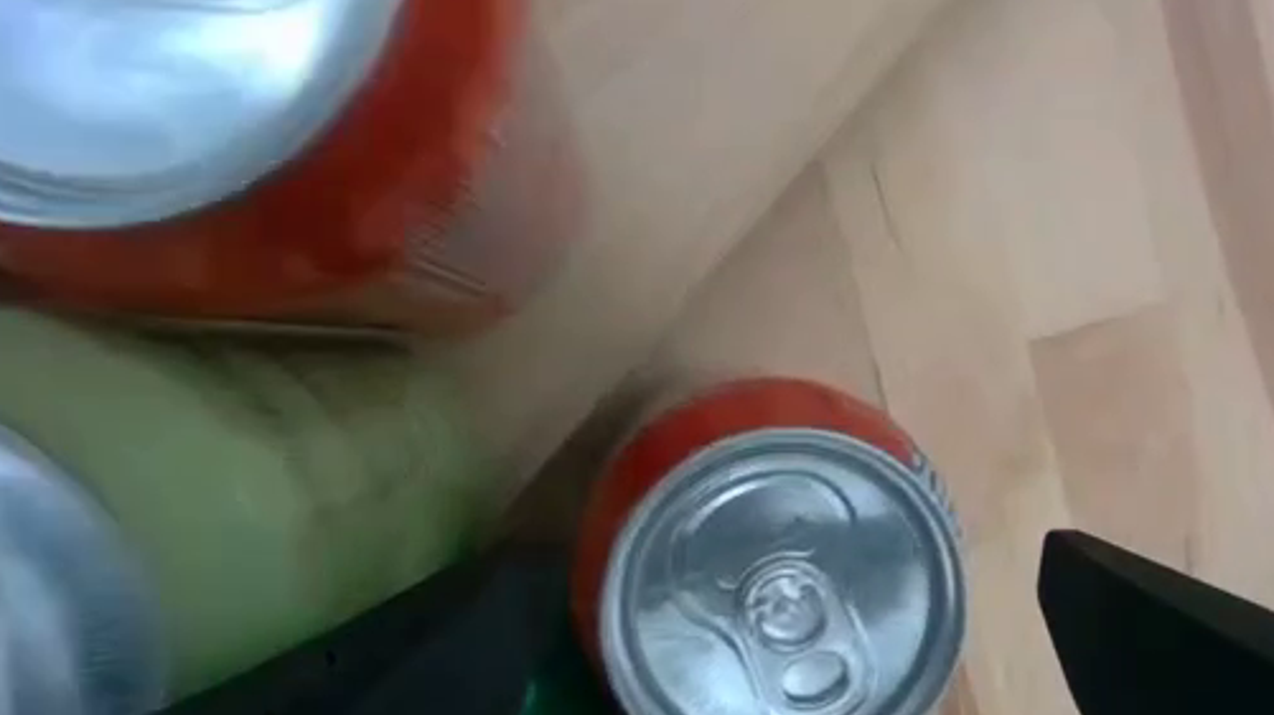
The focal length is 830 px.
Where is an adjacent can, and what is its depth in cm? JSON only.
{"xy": [771, 601], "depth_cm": 11.6}
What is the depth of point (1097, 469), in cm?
25.1
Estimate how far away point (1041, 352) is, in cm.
24.6
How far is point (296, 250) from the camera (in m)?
0.074
